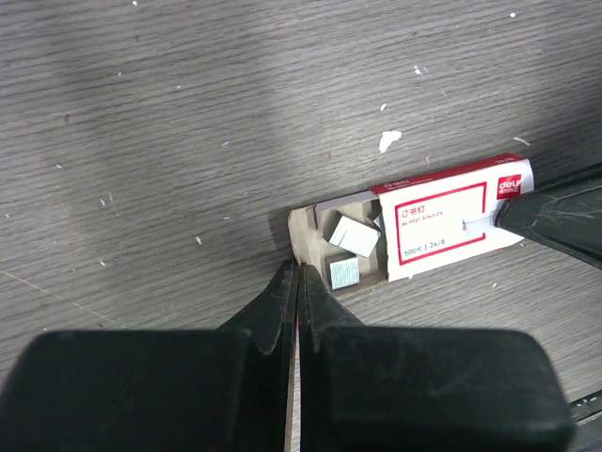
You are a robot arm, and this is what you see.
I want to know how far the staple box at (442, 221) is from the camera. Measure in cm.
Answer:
15.0 centimeters
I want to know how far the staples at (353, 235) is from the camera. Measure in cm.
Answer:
14.7 centimeters
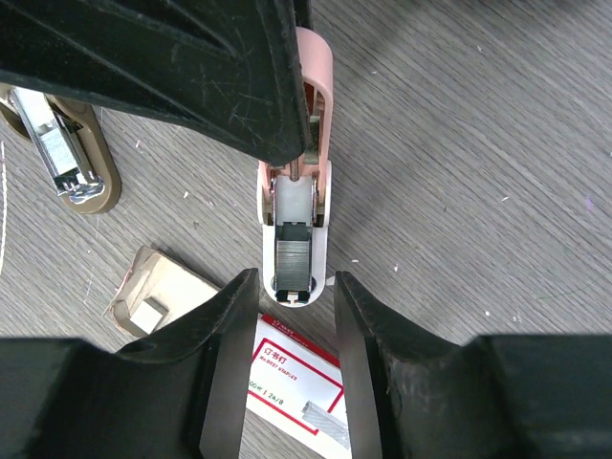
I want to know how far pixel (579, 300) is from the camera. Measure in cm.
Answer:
16.1 centimeters
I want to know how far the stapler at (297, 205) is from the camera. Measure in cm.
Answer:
13.9 centimeters
